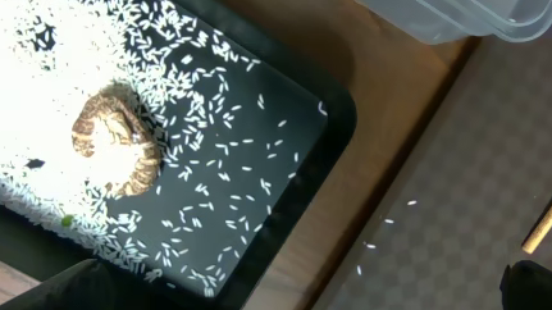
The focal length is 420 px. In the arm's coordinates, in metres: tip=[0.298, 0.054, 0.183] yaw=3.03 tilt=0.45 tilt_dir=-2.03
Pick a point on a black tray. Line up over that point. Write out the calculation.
Black tray: at (281, 182)
Going straight down, the gripper lands at: (262, 176)
Gap right in the image ≈ 0.012 m
Gap up in the image ≈ -0.004 m
Image right, in the arm's axes = (cos(yaw), sin(yaw)) = (cos(3.03), sin(3.03)) = (-0.994, 0.111)
Image up, in the arm's axes = (-sin(yaw), cos(yaw)) = (-0.111, -0.994)
Move = gap right · image right + gap up · image up = 0.012 · (-0.994, 0.111) + (-0.004) · (-0.111, -0.994) = (-0.011, 0.005) m
Target = tip + move = (0.298, 0.054) + (-0.011, 0.005) = (0.287, 0.059) m
Length of the move = √((-0.011)² + 0.005²) = 0.012 m
Lined up before the move (within 0.02 m)? 0.012 < 0.02, so yes
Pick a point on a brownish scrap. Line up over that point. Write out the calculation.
Brownish scrap: at (118, 138)
Going straight down, the gripper lands at: (262, 176)
Gap right in the image ≈ -0.086 m
Gap up in the image ≈ 0.027 m
Image right, in the arm's axes = (cos(yaw), sin(yaw)) = (cos(3.03), sin(3.03)) = (-0.994, 0.111)
Image up, in the arm's axes = (-sin(yaw), cos(yaw)) = (-0.111, -0.994)
Move = gap right · image right + gap up · image up = -0.086 · (-0.994, 0.111) + 0.027 · (-0.111, -0.994) = (0.082, -0.036) m
Target = tip + move = (0.298, 0.054) + (0.082, -0.036) = (0.380, 0.018) m
Length of the move = √(0.082² + (-0.036)²) = 0.090 m
Lined up before the move (within 0.02 m)? 0.090 ≥ 0.02, so no
